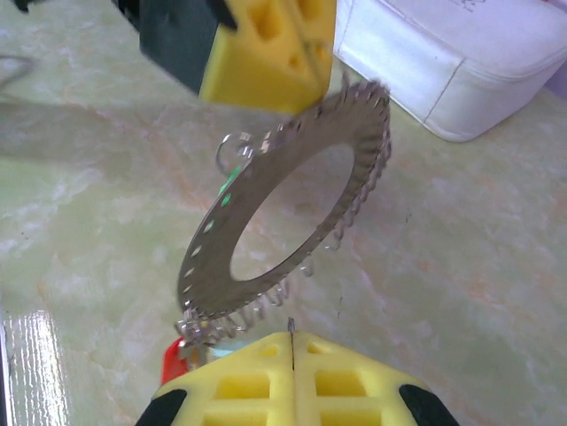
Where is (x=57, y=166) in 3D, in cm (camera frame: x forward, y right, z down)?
(30.7, -20.6, -4.2)

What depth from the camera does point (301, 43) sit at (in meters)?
0.107

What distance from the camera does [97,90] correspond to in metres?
0.369

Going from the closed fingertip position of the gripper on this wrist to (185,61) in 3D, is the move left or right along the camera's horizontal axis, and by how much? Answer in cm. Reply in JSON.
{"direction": "left", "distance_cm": 3.4}

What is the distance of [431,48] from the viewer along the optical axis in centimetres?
36.4

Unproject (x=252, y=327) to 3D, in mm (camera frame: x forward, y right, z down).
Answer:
(256, -24, 84)

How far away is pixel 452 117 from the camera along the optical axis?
38.6 cm

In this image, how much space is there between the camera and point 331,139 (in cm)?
14.1

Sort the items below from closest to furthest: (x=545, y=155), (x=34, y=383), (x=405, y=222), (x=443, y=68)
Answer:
(x=34, y=383) → (x=405, y=222) → (x=443, y=68) → (x=545, y=155)

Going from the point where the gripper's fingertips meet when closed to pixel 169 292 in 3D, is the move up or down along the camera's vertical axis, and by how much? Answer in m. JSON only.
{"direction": "down", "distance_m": 0.023}

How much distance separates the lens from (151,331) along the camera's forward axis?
243mm

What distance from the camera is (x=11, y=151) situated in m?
0.308

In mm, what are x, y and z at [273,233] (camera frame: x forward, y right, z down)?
(303, -11, 18)

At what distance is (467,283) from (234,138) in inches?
10.31

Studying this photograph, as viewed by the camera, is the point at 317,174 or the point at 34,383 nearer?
the point at 34,383

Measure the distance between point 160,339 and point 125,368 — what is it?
0.091 ft

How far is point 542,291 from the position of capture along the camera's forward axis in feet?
1.021

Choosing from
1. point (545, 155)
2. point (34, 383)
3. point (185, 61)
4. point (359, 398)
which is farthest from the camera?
point (545, 155)

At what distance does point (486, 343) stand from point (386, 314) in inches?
3.32

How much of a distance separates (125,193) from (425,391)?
0.973ft

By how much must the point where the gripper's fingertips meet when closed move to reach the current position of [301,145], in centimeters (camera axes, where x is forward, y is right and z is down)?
(3.2, 0.4, -6.1)

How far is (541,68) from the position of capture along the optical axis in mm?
365

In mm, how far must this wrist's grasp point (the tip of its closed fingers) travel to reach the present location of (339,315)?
187

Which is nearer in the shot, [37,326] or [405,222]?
[37,326]

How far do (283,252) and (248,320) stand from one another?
65 millimetres

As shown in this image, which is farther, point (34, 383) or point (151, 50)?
point (34, 383)

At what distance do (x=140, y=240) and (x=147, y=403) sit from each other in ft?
0.397
